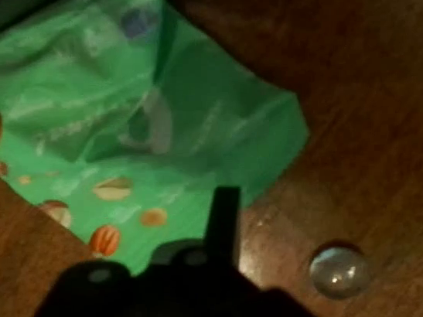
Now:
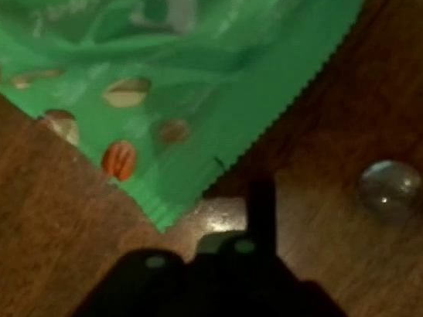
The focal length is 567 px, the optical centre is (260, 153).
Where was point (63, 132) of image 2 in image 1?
[58, 218]
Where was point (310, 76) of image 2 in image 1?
[267, 184]
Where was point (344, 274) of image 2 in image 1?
out of view
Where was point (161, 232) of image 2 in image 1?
hidden
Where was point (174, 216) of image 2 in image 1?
hidden
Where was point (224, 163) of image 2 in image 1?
hidden
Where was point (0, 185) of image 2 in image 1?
[1, 254]
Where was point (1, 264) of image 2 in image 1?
out of view
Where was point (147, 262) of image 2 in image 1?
on the gripper
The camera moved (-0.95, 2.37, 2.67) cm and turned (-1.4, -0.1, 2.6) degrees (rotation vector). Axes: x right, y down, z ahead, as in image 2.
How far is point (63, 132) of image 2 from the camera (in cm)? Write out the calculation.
Match in image 1: (58, 218)
Lens distortion: small
Without the rotation = (58, 218) rotated by (1.4, 0.1, -2.6) degrees = (62, 213)
Shift in y = 213 − 132 = 81 px
Pixels from centre = 213 − 153 = 60 px
Depth = (focal length × move down − pixels from centre × move ahead) ÷ shift = (567 × 2.37 − 60 × 2.67) ÷ 81 = (1343.79 − 160.2) ÷ 81 = 1183.59 ÷ 81 = 14.6 cm
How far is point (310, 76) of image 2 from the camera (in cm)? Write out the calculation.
Match in image 1: (267, 184)
Lens distortion: small
Without the rotation = (267, 184) rotated by (1.4, 0.1, -2.6) degrees = (269, 170)
Shift in y = 170 − 76 = 94 px
Pixels from centre = 170 − 153 = 17 px
Depth = (focal length × move down − pixels from centre × move ahead) ÷ shift = (567 × 2.37 − 17 × 2.67) ÷ 94 = (1343.79 − 45.39) ÷ 94 = 1298.4 ÷ 94 = 13.8 cm
